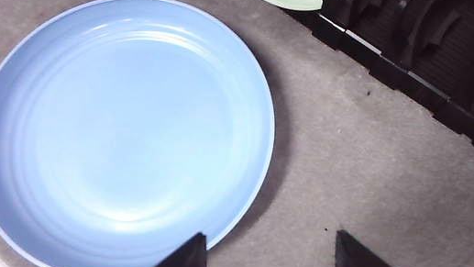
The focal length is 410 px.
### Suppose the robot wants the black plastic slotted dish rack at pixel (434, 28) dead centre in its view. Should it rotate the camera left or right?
right

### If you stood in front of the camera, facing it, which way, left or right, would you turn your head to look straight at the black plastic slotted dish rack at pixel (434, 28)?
left

